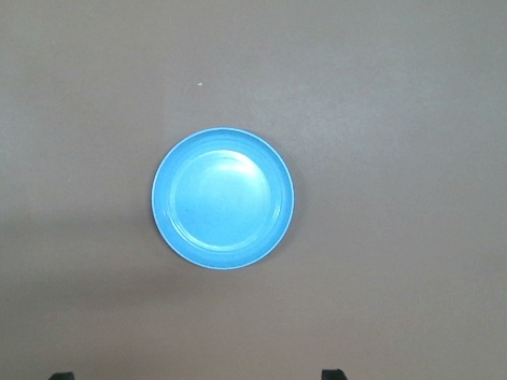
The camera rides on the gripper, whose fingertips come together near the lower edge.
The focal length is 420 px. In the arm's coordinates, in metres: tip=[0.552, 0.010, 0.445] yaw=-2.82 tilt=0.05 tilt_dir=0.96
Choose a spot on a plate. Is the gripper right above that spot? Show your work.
Plate: at (222, 188)
Where the gripper would land: (227, 223)
Offset right in the picture ≈ -0.006 m
Offset up in the picture ≈ 0.049 m
Picture right, in the arm's axes = (cos(yaw), sin(yaw)) = (cos(-2.82), sin(-2.82)) = (-0.949, -0.316)
Picture up, in the arm's axes = (-sin(yaw), cos(yaw)) = (0.316, -0.949)
Move = offset right × picture right + offset up × picture up = -0.006 × (-0.949, -0.316) + 0.049 × (0.316, -0.949) = (0.021, -0.045) m
Target = tip + move = (0.552, 0.010) + (0.021, -0.045) = (0.573, -0.035) m
Distance to move = √(0.021² + (-0.045)²) = 0.050 m
Lined up (within 0.02 m)? 0.050 ≥ 0.02, so no
